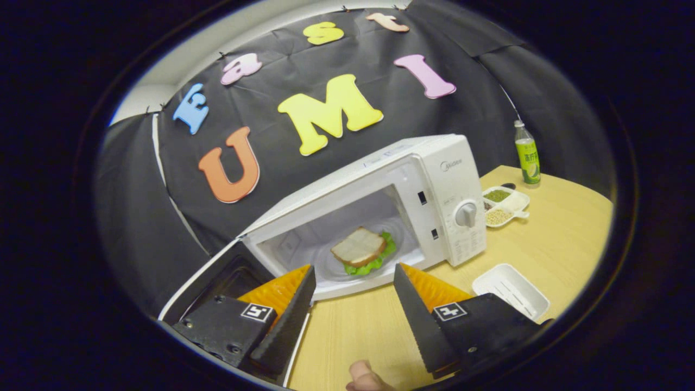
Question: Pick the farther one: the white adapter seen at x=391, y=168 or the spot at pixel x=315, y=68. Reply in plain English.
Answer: I can't find the white adapter in this picture.

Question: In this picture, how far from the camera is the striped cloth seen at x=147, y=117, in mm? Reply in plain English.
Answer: No striped cloth in view, so I can't say.

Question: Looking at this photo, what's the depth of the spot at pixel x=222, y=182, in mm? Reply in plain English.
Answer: The range from the camera to the spot at pixel x=222, y=182 is 583 mm.

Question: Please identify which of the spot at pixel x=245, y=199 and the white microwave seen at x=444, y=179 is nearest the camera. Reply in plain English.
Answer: Measured from the camera, the closer of the spot at pixel x=245, y=199 and the white microwave seen at x=444, y=179 is the white microwave seen at x=444, y=179.

